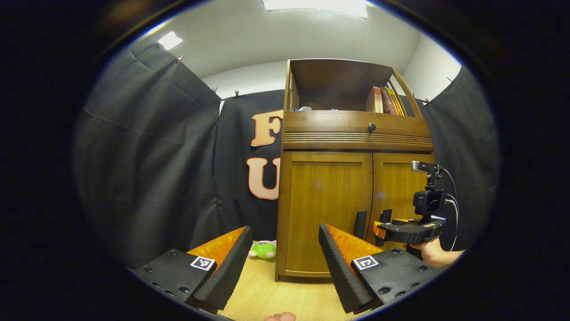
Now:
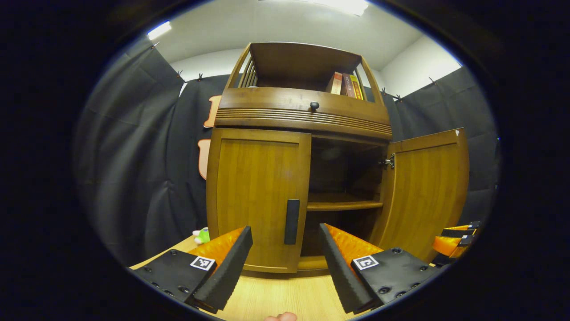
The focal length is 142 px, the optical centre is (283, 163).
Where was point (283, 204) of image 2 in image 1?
[351, 217]
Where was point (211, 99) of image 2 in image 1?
[254, 117]
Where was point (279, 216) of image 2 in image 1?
[346, 227]
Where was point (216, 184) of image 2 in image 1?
[289, 202]
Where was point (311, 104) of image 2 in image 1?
[369, 126]
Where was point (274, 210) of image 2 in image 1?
[343, 222]
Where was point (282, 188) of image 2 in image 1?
[351, 203]
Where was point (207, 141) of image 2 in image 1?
[258, 160]
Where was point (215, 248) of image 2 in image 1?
on the gripper
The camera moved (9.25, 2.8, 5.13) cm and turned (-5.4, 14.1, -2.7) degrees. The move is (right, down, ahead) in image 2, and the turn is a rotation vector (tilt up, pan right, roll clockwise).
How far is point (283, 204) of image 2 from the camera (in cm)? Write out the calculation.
Match in image 1: (351, 217)
Lens distortion: too large to triangulate
Depth ≈ 34.7 cm
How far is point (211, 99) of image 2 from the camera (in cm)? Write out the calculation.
Match in image 1: (254, 117)
Lens distortion: too large to triangulate
Depth ≈ 87.2 cm
